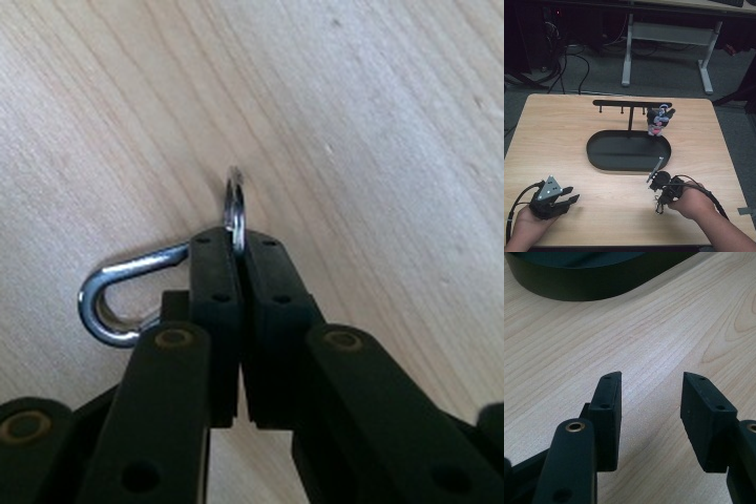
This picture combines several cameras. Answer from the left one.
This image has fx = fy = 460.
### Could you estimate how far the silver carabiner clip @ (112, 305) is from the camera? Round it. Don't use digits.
Twelve centimetres

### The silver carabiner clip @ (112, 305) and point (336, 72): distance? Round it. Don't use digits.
Eight centimetres

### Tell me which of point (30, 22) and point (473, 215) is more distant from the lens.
Point (473, 215)

